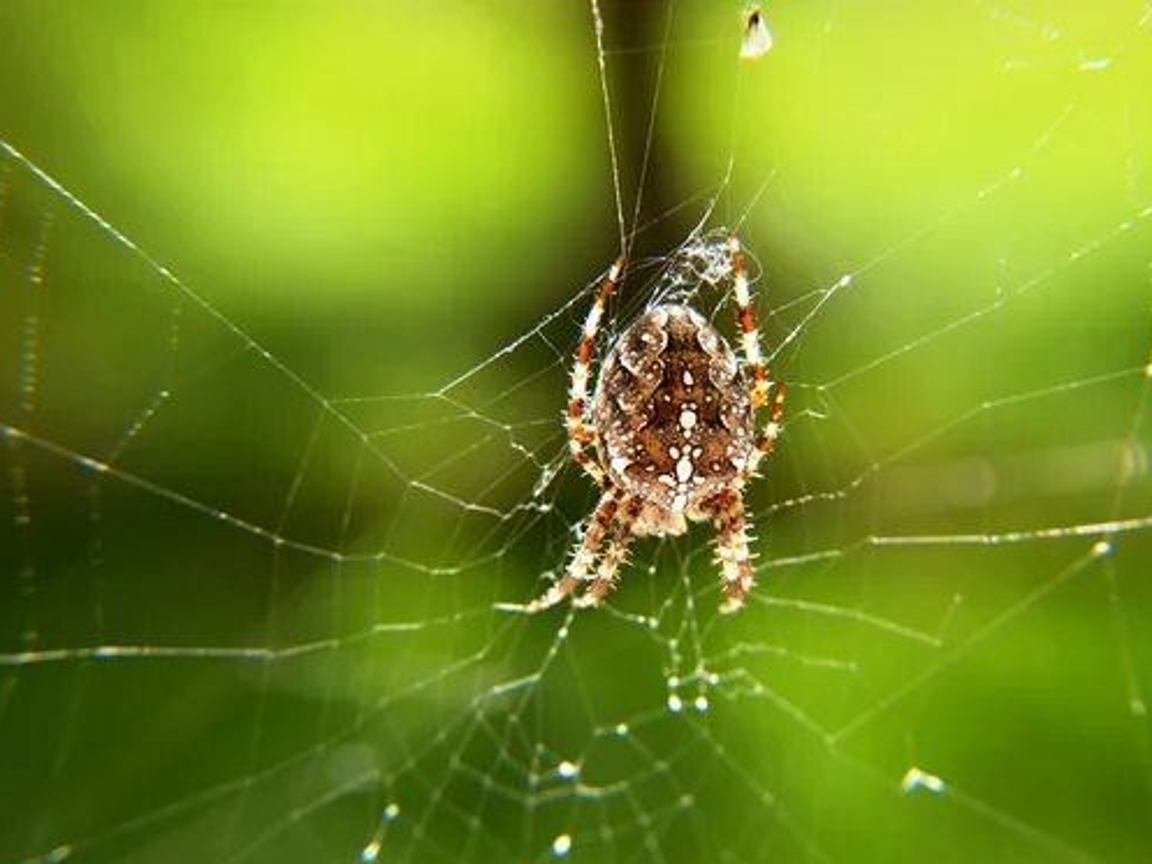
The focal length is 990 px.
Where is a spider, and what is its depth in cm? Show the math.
Location: (668, 425)
Endpoints: (599, 601), (710, 235)
Span in pixels = √((710 - 599)² + (601 - 235)²) = 382 px
Physical span ≈ 2.3 cm
Depth = focal length × physical span / span in pixels = 990 × 2.3 / 382 = 6.0 cm
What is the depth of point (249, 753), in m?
0.050
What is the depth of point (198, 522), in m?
0.050
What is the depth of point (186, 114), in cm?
5.0
